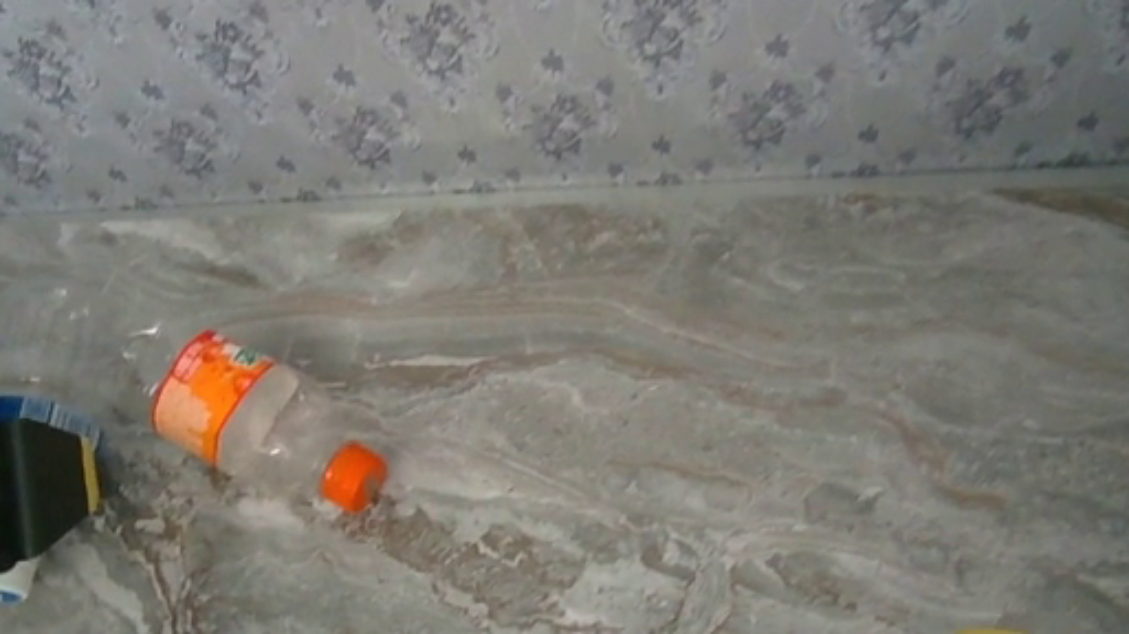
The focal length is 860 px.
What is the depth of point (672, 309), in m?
0.460
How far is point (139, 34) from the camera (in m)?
0.458
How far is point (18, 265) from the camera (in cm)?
54.5
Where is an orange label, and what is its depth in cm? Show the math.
Location: (216, 373)
Endpoints: (176, 441), (234, 345)
Size in pixels = √((234 − 176)² + (441 − 345)²) = 112 px
Physical size ≈ 5.4 cm
Depth = focal length × physical size / size in pixels = 860 × 5.4 / 112 = 41.5 cm
